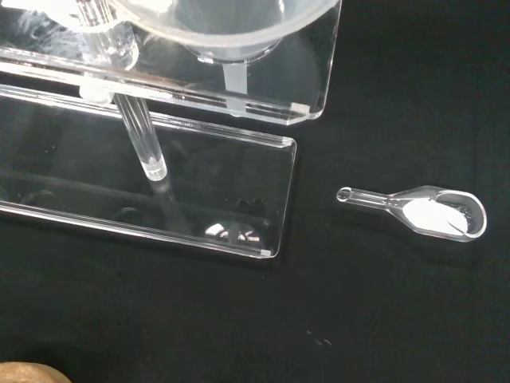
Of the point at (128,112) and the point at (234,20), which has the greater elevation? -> the point at (234,20)
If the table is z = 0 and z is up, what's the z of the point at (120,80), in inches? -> 7.1 in
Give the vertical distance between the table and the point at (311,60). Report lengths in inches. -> 7.3 in
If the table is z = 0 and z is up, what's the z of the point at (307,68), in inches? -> 7.3 in
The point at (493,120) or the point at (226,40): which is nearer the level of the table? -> the point at (493,120)
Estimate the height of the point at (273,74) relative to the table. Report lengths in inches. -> 7.3 in
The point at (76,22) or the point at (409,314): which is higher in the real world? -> the point at (76,22)
